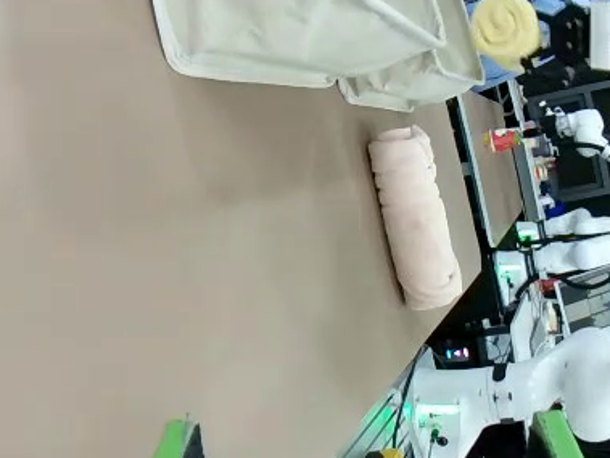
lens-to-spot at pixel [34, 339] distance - 250 mm
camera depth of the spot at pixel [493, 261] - 2067 mm
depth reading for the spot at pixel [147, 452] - 296 mm
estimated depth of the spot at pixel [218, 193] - 407 mm
